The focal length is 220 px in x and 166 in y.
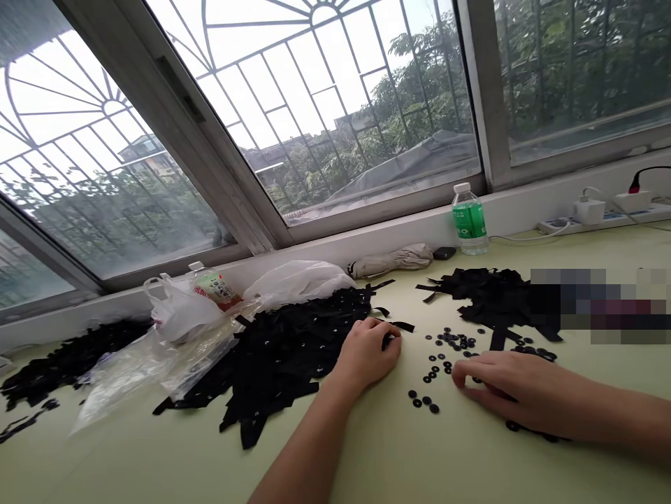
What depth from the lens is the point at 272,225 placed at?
0.750 m

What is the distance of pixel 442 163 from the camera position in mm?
822

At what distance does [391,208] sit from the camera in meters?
0.700

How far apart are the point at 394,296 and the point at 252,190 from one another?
0.567 metres

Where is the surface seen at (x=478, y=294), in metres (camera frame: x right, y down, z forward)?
(0.260, 0.103, 0.397)

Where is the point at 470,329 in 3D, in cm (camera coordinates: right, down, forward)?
(20.8, 15.7, 33.7)

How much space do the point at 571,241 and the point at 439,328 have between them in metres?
0.433

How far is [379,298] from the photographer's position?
1.636 ft

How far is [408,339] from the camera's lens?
1.172ft

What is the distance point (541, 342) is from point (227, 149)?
86.0 centimetres

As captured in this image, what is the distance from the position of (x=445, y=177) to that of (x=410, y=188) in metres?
0.125

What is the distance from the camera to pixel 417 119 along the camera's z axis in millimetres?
1585

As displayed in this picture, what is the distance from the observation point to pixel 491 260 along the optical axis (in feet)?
1.631

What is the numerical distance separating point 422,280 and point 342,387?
0.340 metres

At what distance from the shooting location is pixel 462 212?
50.0 cm

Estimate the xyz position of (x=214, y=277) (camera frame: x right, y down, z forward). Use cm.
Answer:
(-32.9, 9.1, 62.9)

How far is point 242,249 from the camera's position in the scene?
32.09 inches

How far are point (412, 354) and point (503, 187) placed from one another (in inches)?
25.04
